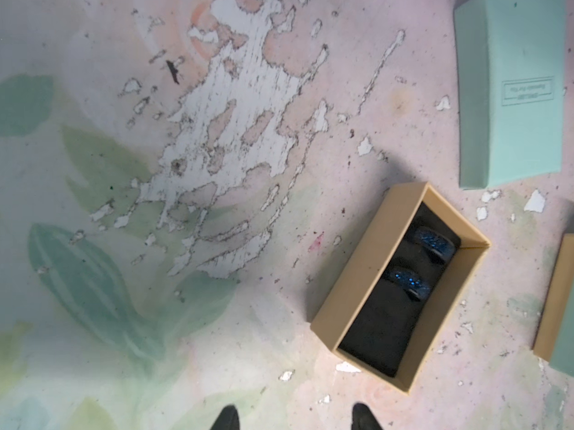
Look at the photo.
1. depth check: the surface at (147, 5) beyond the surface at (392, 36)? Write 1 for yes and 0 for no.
0
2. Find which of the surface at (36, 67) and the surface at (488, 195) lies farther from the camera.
the surface at (488, 195)
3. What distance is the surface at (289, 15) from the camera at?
12.7 cm
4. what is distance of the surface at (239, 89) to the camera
12.4 cm
